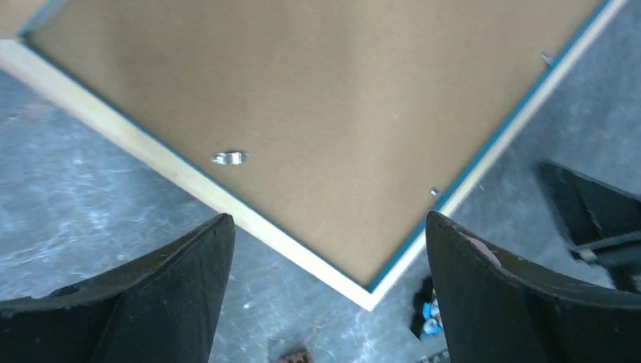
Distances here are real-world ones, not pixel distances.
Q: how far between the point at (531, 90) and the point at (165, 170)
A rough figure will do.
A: 354 mm
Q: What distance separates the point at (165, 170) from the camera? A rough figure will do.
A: 237 mm
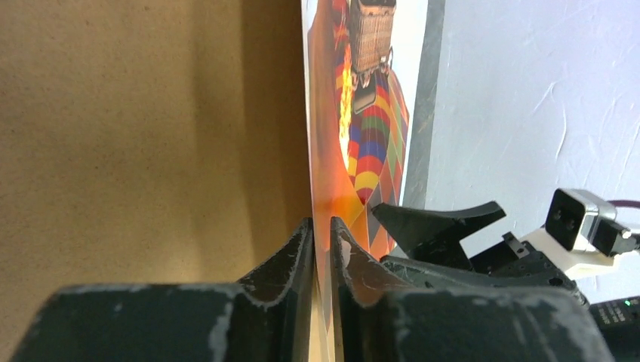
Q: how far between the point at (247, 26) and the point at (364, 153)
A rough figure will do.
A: 151 mm
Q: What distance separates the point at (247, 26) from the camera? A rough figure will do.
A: 144 mm
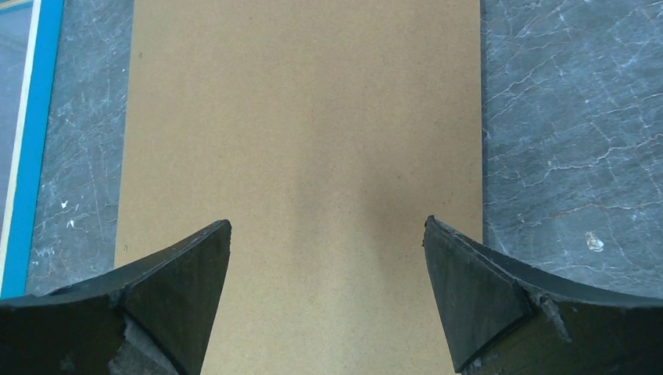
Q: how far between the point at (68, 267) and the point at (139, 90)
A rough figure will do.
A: 195 mm
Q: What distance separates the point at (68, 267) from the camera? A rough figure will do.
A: 340 mm
